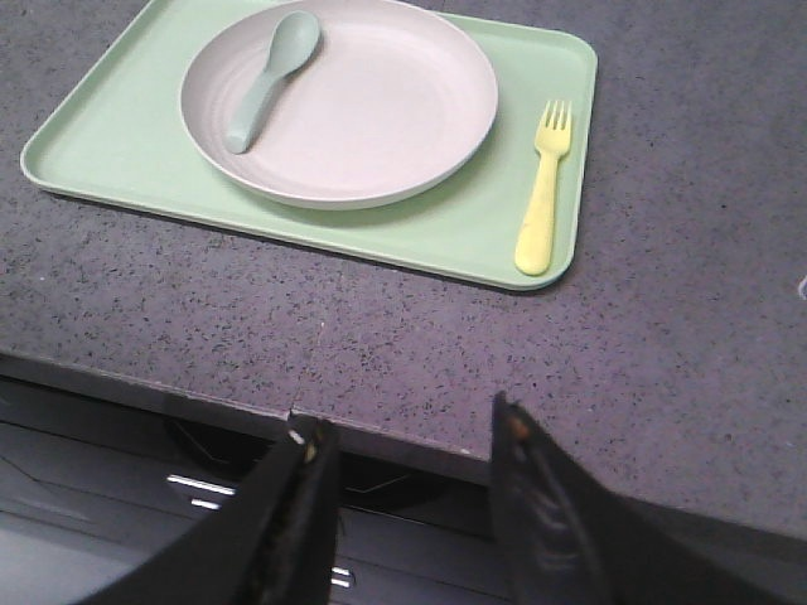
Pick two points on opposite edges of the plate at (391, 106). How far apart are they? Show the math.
True size ~ 22.0 cm
Edge pixels: (180, 104), (496, 104)
Size in the image = 496 - 180 = 316 px
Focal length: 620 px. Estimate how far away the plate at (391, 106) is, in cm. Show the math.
Depth = focal length * true size / size in the image = 620 * 22.0 / 316 = 43.2 cm
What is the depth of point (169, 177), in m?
0.432
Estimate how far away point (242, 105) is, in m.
0.464
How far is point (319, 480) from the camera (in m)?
0.098
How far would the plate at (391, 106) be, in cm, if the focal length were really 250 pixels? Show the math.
Depth = focal length * true size / size in the image = 250 * 22.0 / 316 = 17.4 cm
